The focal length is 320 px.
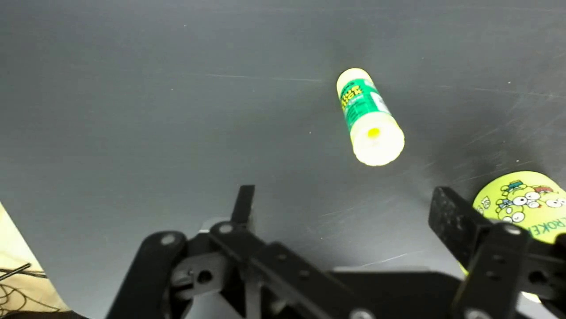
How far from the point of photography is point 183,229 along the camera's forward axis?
409mm

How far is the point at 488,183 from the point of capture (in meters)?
0.347

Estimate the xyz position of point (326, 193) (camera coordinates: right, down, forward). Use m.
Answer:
(0.048, 0.037, 0.366)

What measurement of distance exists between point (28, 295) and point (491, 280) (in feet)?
7.629

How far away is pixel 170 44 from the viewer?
0.287 metres

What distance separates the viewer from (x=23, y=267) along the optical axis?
1647 millimetres

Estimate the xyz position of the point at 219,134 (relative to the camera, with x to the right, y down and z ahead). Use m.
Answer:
(-0.067, -0.027, 0.333)

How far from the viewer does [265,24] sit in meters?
0.274

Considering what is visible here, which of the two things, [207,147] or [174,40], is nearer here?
[174,40]

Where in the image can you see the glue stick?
[368, 116]

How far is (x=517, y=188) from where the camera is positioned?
32.2cm

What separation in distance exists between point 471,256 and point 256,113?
0.232 m

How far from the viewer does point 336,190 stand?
1.192 feet

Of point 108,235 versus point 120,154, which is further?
point 108,235

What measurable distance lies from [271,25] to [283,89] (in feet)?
0.186

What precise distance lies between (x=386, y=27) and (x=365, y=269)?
0.300 meters

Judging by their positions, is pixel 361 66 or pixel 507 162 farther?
pixel 507 162

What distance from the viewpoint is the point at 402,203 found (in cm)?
36.8
